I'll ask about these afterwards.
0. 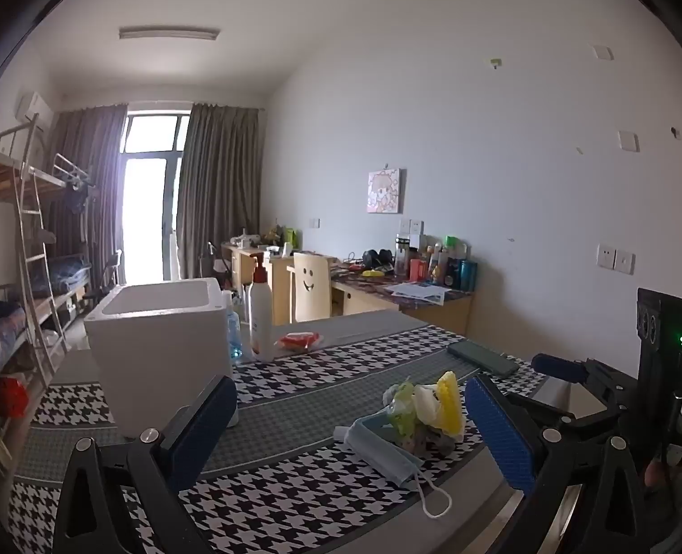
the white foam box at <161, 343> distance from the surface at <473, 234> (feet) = 4.5
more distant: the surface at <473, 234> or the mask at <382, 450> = surface at <473, 234>
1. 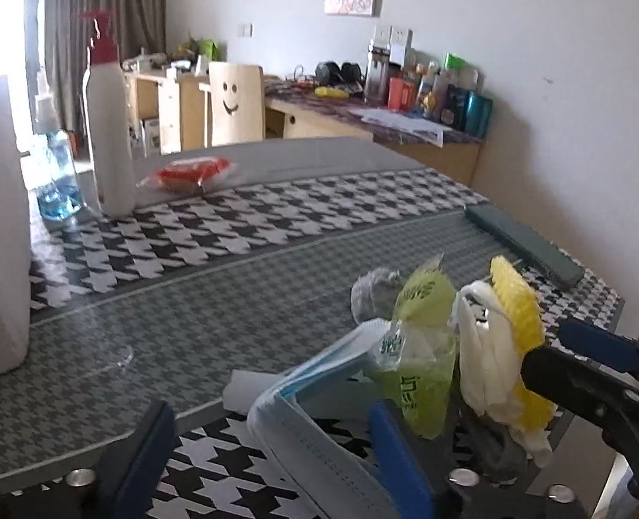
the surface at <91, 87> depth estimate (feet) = 0.8
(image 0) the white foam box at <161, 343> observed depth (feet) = 0.8
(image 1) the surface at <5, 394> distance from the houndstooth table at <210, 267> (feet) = 0.5
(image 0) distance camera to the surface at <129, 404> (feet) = 0.7
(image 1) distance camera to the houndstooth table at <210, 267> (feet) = 0.8
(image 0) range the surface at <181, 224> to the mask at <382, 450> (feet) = 12.2
